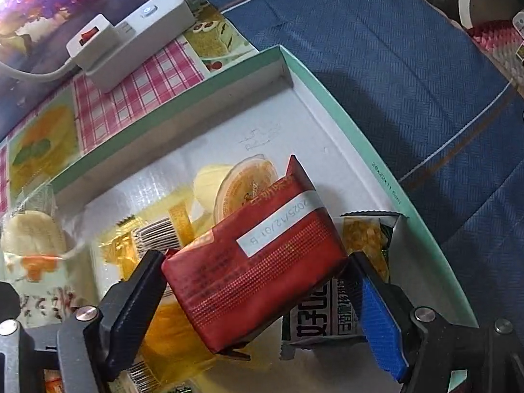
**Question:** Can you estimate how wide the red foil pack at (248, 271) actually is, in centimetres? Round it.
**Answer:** 4 centimetres

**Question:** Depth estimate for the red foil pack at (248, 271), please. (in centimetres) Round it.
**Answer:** 10 centimetres

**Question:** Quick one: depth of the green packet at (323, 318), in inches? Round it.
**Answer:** 5 inches

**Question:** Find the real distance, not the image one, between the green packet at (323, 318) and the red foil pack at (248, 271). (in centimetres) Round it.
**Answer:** 6 centimetres

